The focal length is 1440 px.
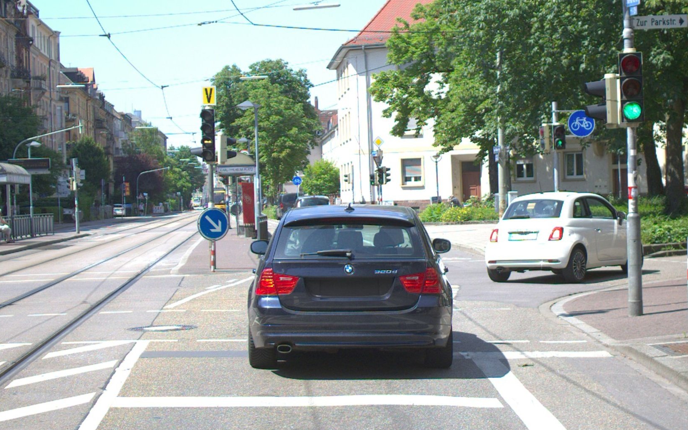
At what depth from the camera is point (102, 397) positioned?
35.4ft

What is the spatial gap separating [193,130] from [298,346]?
1820 centimetres

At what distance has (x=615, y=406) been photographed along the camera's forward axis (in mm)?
10390

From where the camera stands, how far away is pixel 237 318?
17533 mm

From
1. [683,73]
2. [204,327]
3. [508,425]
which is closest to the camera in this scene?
[508,425]

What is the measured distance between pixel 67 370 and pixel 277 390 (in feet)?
7.39

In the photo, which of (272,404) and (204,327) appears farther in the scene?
(204,327)

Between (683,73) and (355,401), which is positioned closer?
(355,401)

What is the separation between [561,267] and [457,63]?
53066 millimetres

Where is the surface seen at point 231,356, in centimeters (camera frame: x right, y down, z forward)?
(-104, 130, 1331)

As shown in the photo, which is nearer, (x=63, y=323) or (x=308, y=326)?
(x=308, y=326)

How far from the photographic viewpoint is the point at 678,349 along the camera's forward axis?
1310 cm

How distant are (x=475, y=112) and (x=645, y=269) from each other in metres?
39.3

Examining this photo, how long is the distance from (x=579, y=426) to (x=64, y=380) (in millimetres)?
4404

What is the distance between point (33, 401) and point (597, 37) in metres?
26.8

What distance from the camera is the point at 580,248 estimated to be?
23.4 m

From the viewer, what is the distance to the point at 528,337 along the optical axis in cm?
1528

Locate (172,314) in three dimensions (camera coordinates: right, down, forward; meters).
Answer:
(-2.17, 1.25, 18.24)

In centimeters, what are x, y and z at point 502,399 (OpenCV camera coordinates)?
(118, 137, 1075)

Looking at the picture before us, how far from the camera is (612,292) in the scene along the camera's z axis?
2166cm

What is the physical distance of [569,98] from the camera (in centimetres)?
3701

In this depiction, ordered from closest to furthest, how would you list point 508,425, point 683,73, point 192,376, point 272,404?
point 508,425, point 272,404, point 192,376, point 683,73

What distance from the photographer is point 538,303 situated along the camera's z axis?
1949cm
